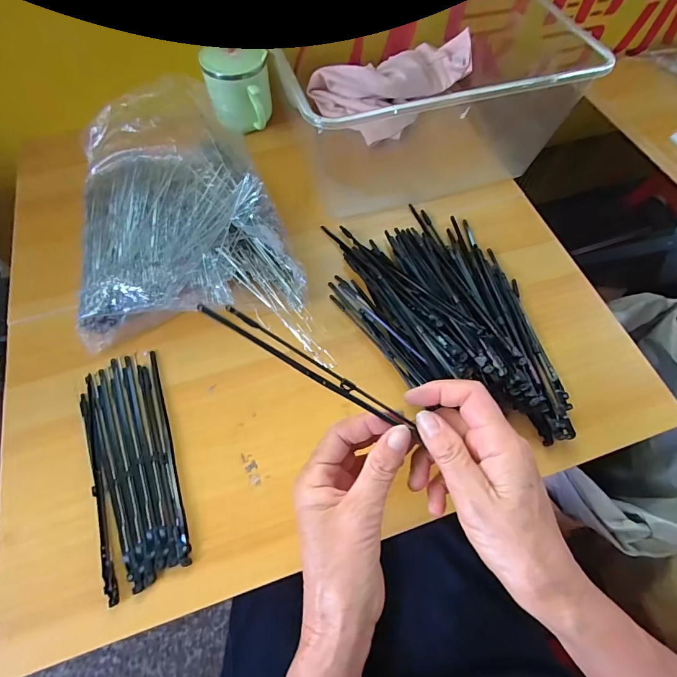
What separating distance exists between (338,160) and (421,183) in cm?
10.7

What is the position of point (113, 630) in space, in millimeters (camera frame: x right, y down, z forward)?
(-162, 211, 276)

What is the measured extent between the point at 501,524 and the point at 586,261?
1.01 m

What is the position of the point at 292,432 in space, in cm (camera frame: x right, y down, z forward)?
(-4.1, 8.4, 34.2)

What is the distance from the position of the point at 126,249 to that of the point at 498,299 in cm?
37.2

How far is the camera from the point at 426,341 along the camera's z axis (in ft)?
1.16

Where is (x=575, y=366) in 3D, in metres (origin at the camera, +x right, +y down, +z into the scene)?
(0.230, 0.027, 0.373)

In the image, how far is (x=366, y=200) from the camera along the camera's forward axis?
0.47 m

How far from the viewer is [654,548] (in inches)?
18.54

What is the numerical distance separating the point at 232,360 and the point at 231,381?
2.1cm

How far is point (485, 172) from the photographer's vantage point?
468mm

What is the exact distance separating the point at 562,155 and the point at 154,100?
3.039 feet

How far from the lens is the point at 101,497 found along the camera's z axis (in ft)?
1.02

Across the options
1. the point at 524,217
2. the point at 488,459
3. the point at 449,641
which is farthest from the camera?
the point at 524,217

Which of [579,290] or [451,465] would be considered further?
[579,290]

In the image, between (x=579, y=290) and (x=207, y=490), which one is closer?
(x=207, y=490)

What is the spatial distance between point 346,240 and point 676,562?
0.68 metres

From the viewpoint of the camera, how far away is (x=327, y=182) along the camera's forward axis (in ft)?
1.54

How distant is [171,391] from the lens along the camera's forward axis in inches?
14.08

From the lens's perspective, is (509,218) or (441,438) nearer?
(441,438)

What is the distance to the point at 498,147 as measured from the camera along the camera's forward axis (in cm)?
46.9

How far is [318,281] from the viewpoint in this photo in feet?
1.35

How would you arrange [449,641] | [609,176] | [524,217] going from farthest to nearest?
[609,176], [524,217], [449,641]
